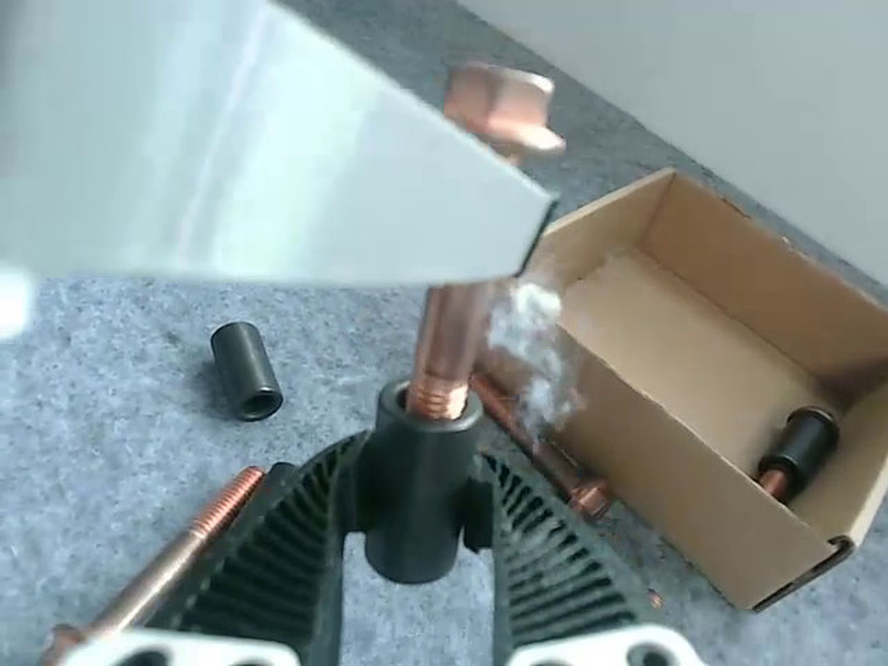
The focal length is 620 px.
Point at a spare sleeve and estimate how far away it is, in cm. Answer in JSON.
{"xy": [247, 369], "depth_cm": 22.1}
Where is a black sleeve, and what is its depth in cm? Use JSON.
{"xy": [418, 489], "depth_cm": 10.5}
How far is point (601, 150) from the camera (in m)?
0.446
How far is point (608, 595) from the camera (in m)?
0.083
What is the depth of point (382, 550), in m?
0.113
